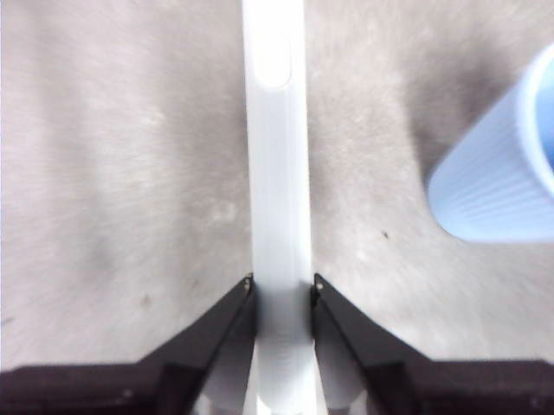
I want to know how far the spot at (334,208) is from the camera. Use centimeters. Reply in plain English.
It's about 24.2 cm away.

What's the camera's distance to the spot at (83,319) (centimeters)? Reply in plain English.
21.7 cm.

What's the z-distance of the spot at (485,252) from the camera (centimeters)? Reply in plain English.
The depth is 24.3 cm.

